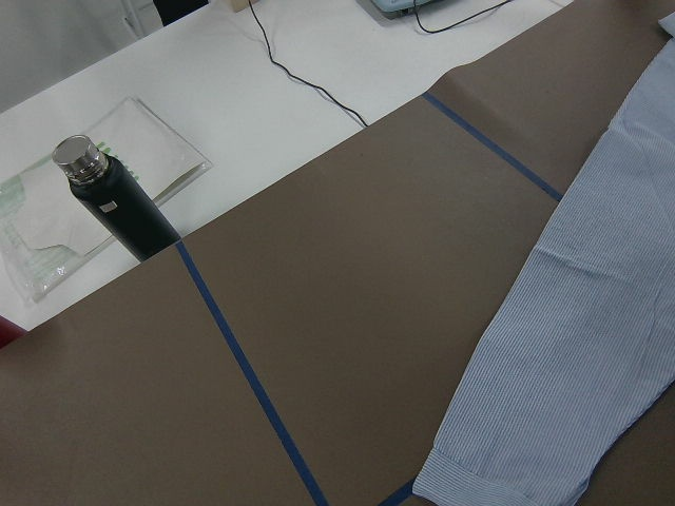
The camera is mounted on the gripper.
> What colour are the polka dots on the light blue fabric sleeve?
It has thin stripes, not polka dots.
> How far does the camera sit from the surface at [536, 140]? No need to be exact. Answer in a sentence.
In camera coordinates, the surface at [536, 140] has a depth of 62 centimetres.
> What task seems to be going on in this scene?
A light blue garment seems to be laid out on a brown surface, perhaps to be folded.
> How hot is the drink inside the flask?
The photo can't show the temperature of anything inside the flask, or whether it holds a drink at all.
